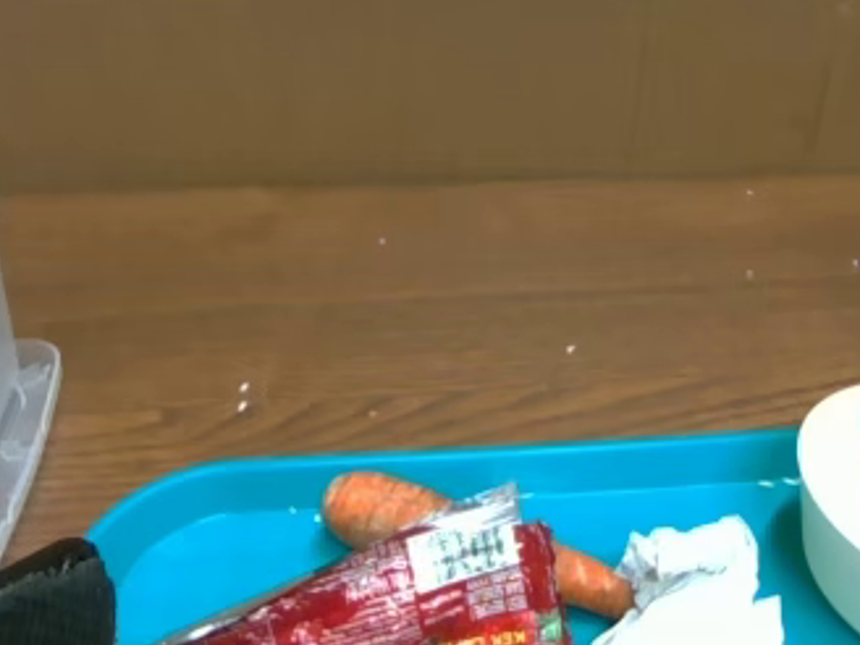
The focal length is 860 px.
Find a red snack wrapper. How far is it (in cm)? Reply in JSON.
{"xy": [428, 614], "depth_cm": 26.5}
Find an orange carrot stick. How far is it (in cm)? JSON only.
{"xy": [376, 504], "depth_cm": 30.4}
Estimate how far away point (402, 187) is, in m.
0.620
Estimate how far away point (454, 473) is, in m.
0.344
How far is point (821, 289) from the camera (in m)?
0.509
